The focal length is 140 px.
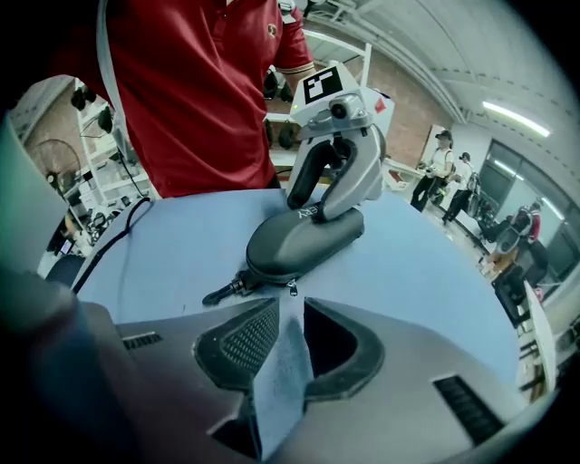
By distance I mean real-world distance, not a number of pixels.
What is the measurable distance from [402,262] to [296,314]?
178 mm

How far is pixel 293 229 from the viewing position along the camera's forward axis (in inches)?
4.77

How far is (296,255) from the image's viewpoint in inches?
4.46

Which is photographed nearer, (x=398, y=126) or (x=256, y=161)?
(x=256, y=161)

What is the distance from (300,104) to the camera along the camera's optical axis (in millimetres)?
142

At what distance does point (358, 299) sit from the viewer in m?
0.131

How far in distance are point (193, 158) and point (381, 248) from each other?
0.384 metres

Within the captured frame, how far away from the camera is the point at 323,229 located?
13.1cm

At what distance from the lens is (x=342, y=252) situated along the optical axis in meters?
0.181

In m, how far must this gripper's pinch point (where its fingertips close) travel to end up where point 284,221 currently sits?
0.066

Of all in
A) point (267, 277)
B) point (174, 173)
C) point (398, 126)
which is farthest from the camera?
point (398, 126)

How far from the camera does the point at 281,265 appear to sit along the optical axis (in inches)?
4.26

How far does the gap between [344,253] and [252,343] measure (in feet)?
0.498

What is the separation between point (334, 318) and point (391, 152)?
338.7cm

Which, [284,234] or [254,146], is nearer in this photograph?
[284,234]

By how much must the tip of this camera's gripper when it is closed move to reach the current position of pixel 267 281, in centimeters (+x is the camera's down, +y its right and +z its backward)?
(-1.0, -1.5, -0.6)

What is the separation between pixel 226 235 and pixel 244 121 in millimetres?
241

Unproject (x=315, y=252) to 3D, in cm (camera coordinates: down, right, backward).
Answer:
(1.9, 2.1, -12.2)

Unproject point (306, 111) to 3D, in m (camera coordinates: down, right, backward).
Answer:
(-0.157, 0.018, -0.145)

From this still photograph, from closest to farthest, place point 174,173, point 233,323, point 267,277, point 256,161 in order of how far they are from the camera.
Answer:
point 233,323, point 267,277, point 174,173, point 256,161

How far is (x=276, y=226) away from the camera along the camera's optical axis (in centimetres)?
12.5

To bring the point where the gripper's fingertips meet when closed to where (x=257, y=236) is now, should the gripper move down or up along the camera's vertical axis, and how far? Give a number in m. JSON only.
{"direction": "up", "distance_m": 0.049}

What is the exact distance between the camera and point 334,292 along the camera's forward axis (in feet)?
0.449

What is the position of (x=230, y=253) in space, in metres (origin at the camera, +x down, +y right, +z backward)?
(0.028, -0.079, -0.163)

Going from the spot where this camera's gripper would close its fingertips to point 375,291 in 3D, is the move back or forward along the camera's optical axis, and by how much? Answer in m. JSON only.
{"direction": "forward", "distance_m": 0.033}

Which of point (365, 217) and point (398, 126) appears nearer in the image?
point (365, 217)

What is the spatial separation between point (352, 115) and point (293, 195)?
0.115 meters
